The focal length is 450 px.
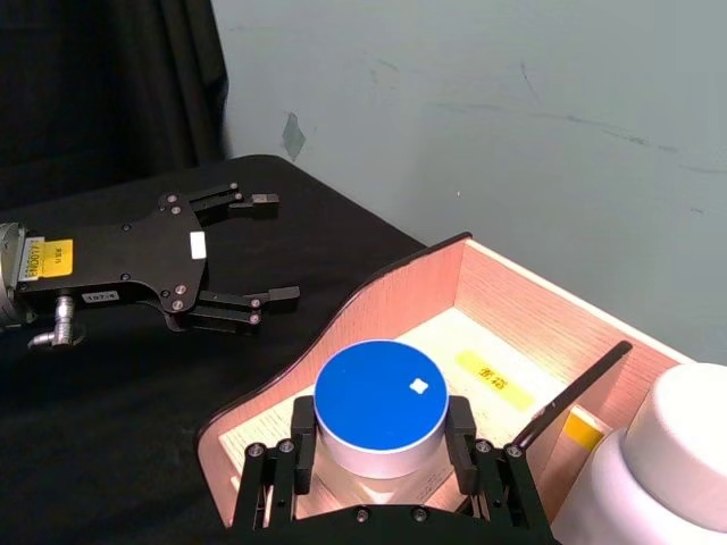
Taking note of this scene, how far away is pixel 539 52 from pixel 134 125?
75.3cm

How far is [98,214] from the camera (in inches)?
23.57

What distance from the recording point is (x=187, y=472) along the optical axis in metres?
0.29

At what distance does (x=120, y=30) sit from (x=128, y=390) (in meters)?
0.68

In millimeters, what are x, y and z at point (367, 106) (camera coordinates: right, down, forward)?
(8, -202, 541)

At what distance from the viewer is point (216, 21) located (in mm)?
777

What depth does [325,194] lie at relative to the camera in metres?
0.64

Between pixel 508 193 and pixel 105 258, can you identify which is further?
pixel 508 193

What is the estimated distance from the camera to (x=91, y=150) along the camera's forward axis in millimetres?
817

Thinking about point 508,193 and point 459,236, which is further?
point 508,193

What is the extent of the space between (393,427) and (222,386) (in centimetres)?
24.6

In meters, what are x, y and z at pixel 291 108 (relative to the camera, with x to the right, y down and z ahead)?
(-0.106, -0.253, 0.685)

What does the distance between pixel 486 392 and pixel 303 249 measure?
1.047 feet

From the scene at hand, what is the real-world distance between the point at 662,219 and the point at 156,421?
1.309 feet

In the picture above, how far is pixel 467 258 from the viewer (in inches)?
11.09

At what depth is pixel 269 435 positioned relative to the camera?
225mm

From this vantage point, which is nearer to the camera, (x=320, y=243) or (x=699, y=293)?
(x=699, y=293)

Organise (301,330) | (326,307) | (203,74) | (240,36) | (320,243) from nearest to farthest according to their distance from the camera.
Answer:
(301,330) < (326,307) < (320,243) < (240,36) < (203,74)

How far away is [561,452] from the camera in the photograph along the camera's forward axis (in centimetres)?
20.2

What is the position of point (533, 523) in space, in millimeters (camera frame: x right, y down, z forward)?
(44, 64, 112)

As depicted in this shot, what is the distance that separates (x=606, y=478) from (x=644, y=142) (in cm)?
27.1

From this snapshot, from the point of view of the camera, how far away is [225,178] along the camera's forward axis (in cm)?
68.2

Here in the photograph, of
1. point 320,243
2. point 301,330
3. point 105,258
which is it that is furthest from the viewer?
point 320,243
